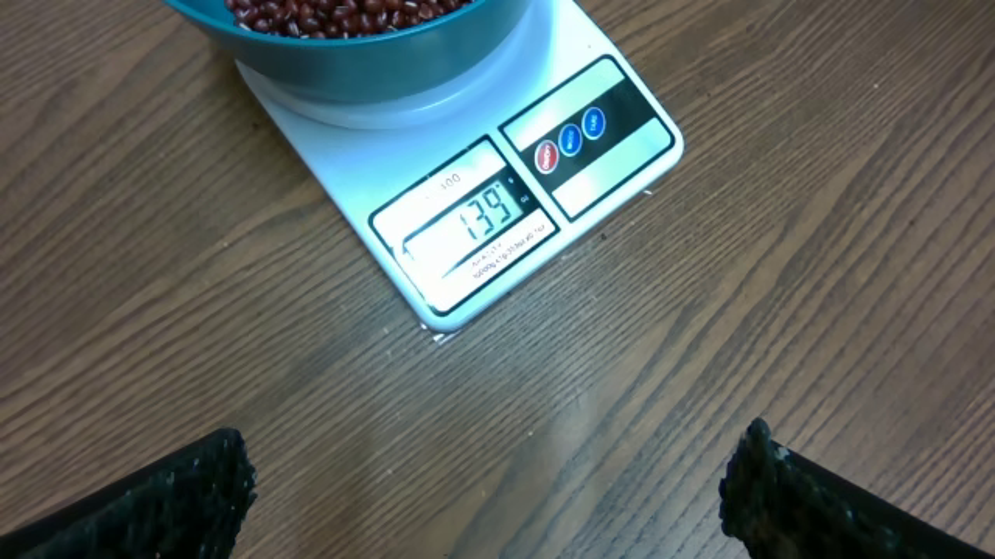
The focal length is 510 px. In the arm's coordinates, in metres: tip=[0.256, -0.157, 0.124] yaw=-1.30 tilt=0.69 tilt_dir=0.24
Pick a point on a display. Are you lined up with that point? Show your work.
Display: at (474, 219)
Going straight down, the gripper lands at: (488, 427)
Gap right in the picture ~ -0.007 m
Gap up in the picture ~ 0.090 m
Picture right, in the arm's axes = (cos(yaw), sin(yaw)) = (cos(-1.30), sin(-1.30)) = (0.267, -0.964)
Picture up, in the arm's axes = (-sin(yaw), cos(yaw)) = (0.964, 0.267)
Move = gap right * picture right + gap up * picture up = -0.007 * (0.267, -0.964) + 0.090 * (0.964, 0.267) = (0.085, 0.031) m
Target = tip + move = (0.256, -0.157) + (0.085, 0.031) = (0.341, -0.126) m
Distance to move = sqrt(0.085**2 + 0.031**2) = 0.090 m
Lined up (within 0.02 m)? 0.090 >= 0.02, so no
